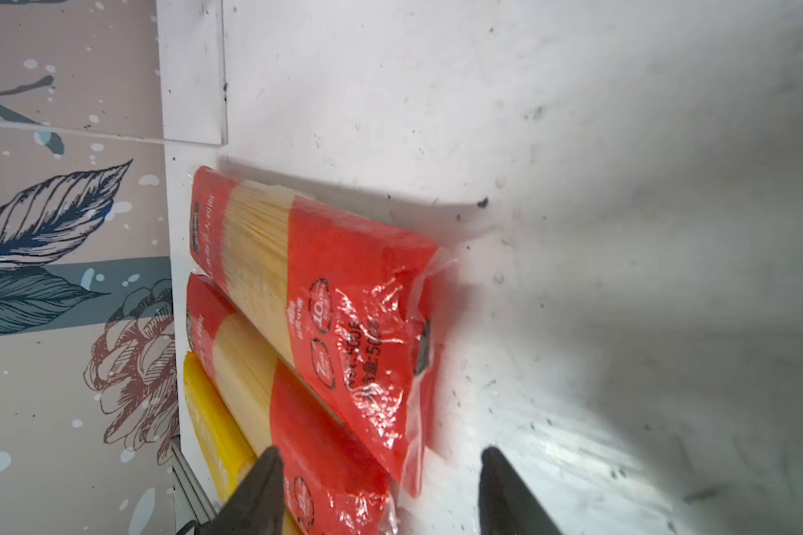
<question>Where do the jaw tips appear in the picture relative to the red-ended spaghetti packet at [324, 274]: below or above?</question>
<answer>Below</answer>
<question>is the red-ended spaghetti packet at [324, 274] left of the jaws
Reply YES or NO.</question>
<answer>YES</answer>
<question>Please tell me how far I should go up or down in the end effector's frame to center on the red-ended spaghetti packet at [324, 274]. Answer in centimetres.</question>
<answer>Up by 0.9cm</answer>
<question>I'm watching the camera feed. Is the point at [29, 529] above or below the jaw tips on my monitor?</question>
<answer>Below</answer>
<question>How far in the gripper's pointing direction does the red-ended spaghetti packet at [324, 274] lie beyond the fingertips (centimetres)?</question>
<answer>~7.1cm</answer>
